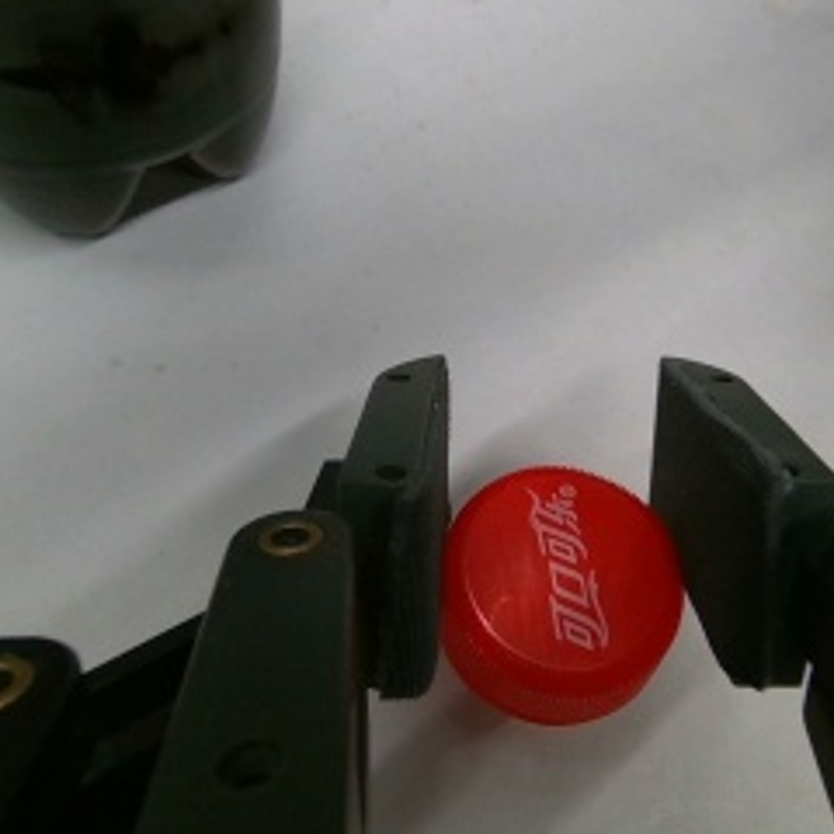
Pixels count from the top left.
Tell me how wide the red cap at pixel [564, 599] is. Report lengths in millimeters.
27 mm
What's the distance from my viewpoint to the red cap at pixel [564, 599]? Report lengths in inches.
3.4 in
